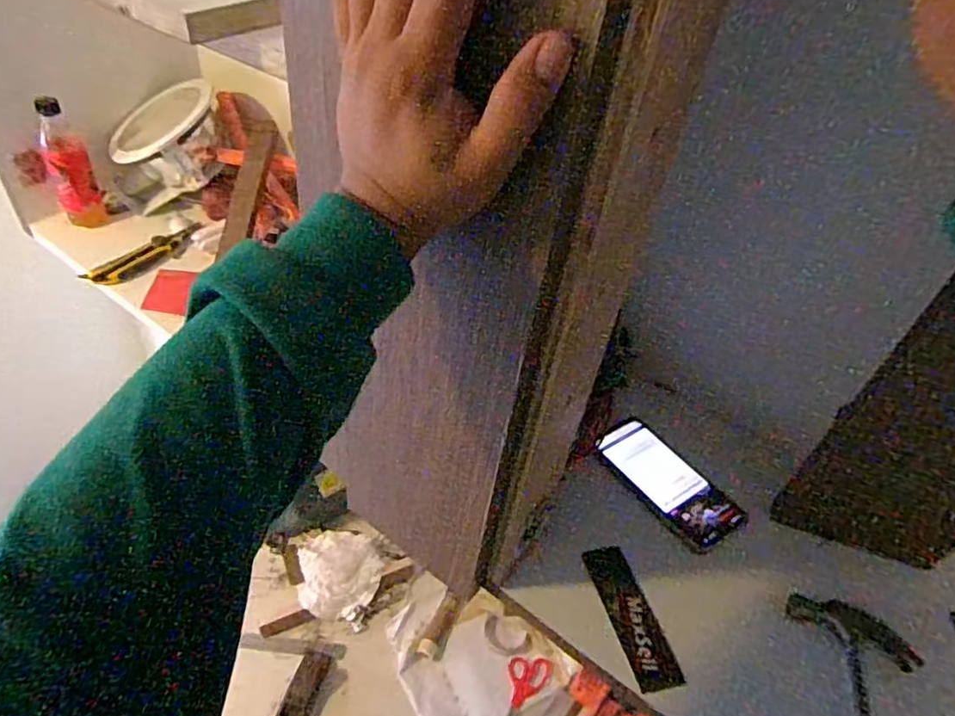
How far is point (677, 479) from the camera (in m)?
0.66
